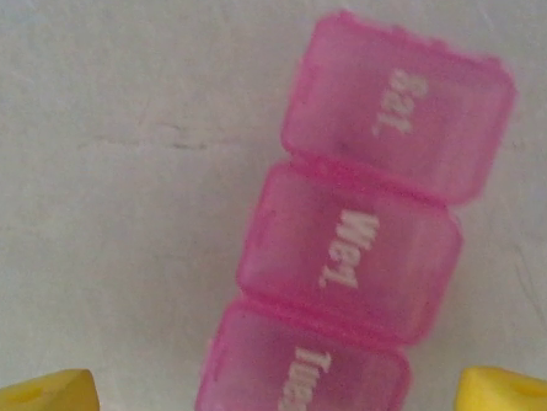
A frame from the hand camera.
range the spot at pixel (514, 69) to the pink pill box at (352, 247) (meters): 0.059
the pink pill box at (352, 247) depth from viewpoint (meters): 0.092
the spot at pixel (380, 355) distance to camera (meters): 0.094
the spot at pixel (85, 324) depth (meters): 0.121
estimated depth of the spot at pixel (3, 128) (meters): 0.118
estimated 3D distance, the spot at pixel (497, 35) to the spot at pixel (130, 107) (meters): 0.086
